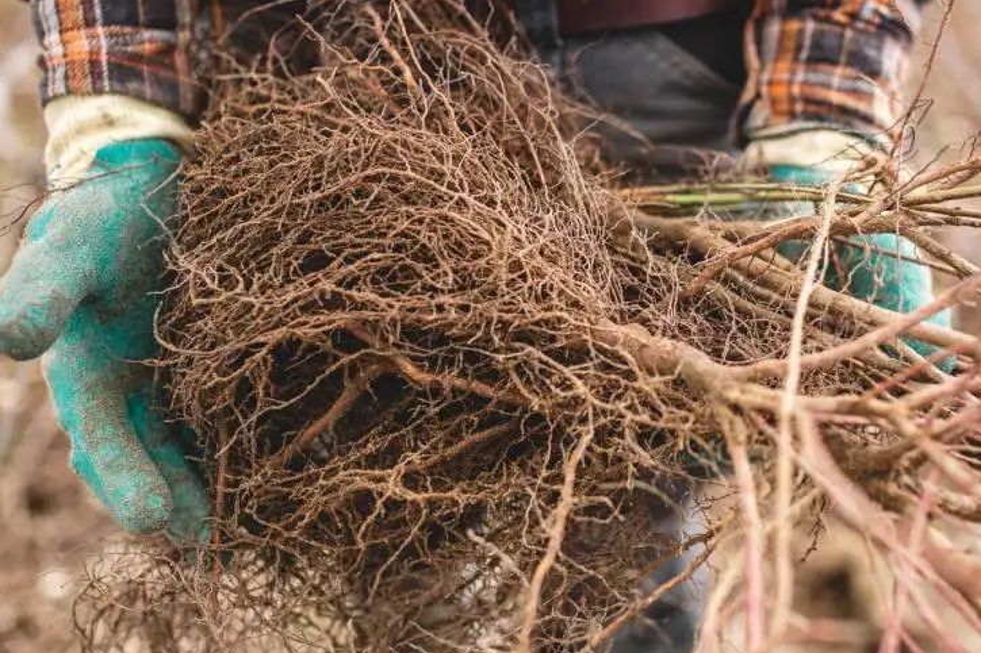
camera range to the glove cuff at pixel [102, 131] = 23.7 inches.
front-most of the glove thumb at pixel [38, 291], the shirt cuff at pixel [119, 43] = The glove thumb.
camera-to-green gardening glove at pixel [106, 334] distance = 23.0 inches.
pixel [843, 6] z-depth = 25.5 inches.
pixel [313, 491] depth from viewpoint = 21.1 inches.
pixel [702, 326] observed depth = 21.5 inches.
pixel [765, 57] depth value = 26.2 inches.
